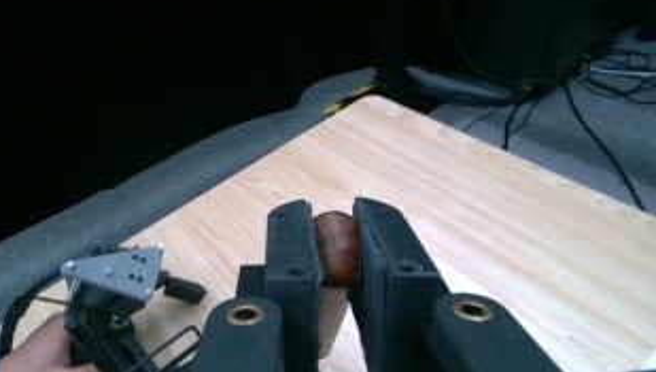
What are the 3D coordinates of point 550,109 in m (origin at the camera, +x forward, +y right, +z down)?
(1.740, 0.800, -0.274)

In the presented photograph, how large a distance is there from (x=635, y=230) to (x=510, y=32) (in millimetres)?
1319

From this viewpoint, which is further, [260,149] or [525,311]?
[260,149]

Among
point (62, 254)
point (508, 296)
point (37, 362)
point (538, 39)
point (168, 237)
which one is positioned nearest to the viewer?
point (37, 362)

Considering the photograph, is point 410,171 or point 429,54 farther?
point 429,54

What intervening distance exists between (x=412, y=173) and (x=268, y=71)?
1217 millimetres

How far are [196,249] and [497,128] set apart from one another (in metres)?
1.410

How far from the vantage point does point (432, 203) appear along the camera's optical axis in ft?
1.796

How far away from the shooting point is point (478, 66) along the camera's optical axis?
5.755 ft

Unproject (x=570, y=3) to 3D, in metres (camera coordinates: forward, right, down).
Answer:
(1.528, 0.755, -0.571)

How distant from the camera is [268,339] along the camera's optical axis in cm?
6.3

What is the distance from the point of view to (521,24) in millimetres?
1602

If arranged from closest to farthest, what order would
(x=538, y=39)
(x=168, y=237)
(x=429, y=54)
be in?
(x=168, y=237)
(x=538, y=39)
(x=429, y=54)

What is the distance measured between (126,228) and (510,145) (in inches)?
52.18

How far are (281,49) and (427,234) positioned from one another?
1.314 meters

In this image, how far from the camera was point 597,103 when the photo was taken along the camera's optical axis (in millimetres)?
1736

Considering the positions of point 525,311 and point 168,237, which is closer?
point 525,311

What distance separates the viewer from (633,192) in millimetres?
1396

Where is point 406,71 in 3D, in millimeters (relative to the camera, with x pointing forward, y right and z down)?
(1789, 292, -431)

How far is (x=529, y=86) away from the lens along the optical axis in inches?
69.41

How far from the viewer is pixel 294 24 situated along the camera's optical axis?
65.12 inches

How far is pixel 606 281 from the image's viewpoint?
0.444 m

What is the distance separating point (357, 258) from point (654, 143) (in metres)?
1.770
